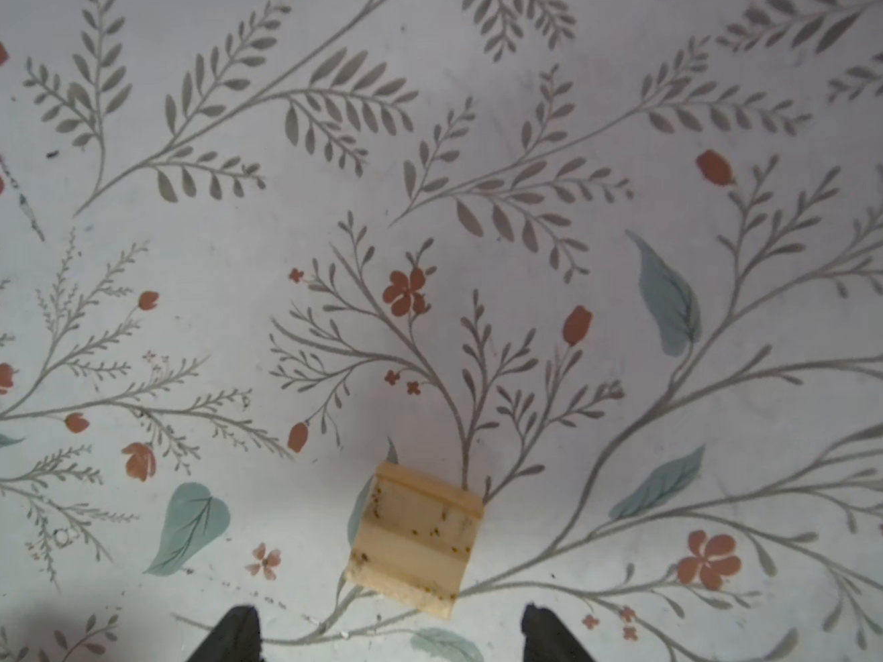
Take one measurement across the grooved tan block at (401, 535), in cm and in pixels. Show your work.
Actual size ≈ 3.0 cm
Endpoints: (359, 522), (470, 557)
Apparent size = √((470 - 359)² + (557 - 522)²) = 116 px
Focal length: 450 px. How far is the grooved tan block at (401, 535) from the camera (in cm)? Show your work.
Depth = focal length × actual size / apparent size = 450 × 3.0 / 116 = 11.6 cm
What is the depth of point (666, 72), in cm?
11.7
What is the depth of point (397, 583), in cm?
11.9
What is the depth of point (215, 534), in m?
0.140
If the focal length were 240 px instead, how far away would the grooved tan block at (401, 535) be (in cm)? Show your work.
Depth = focal length × actual size / apparent size = 240 × 3.0 / 116 = 6.2 cm
